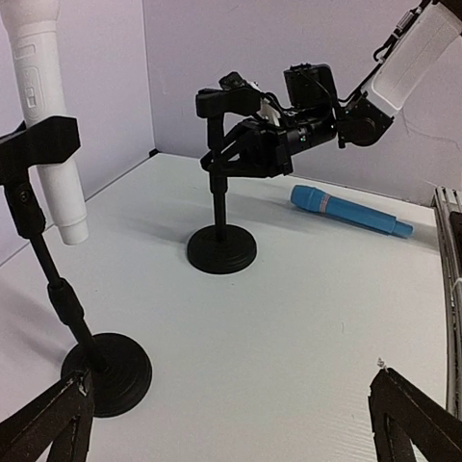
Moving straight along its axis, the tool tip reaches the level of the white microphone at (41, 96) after 14.8 cm.
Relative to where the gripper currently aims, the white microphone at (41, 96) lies 13.3 cm to the left and 8.7 cm up.
